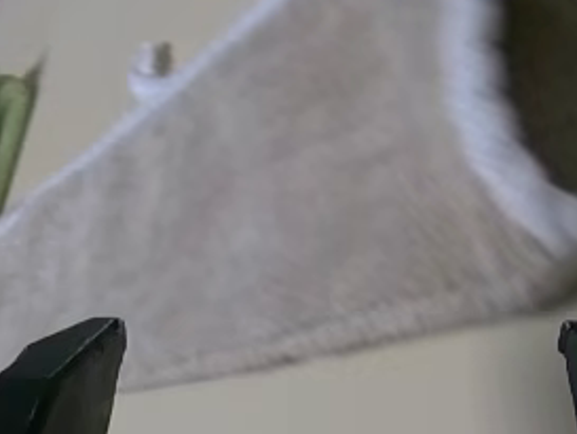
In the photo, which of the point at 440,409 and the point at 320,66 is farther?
the point at 320,66

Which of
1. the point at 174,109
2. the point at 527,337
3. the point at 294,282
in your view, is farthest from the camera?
the point at 174,109

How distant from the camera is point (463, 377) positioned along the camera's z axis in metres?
0.171

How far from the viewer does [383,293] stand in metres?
0.199

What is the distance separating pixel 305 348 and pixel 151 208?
0.123 meters

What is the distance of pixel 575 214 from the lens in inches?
5.84

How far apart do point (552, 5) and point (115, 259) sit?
217 mm

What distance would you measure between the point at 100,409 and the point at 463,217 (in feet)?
0.319

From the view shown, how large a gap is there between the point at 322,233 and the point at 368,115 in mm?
34

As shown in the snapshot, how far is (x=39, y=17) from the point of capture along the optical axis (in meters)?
0.692

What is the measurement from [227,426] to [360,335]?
0.062 meters

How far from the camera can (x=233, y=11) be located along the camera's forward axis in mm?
332

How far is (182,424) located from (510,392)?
0.134 meters

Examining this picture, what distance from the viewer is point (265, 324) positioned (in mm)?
238

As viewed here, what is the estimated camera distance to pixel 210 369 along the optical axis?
25.6 cm

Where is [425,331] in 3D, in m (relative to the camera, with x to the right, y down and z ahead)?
(0.030, 0.025, 0.184)

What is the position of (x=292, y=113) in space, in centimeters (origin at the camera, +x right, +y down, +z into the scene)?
(0.1, -3.1, 25.1)

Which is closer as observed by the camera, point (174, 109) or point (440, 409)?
point (440, 409)

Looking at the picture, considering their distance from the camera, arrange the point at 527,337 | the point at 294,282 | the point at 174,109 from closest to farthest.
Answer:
the point at 527,337
the point at 294,282
the point at 174,109

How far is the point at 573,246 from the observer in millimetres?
149

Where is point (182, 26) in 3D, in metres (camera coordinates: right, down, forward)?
(-0.048, -0.086, 0.378)

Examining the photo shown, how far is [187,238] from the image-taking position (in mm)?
292

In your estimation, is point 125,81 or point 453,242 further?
point 125,81
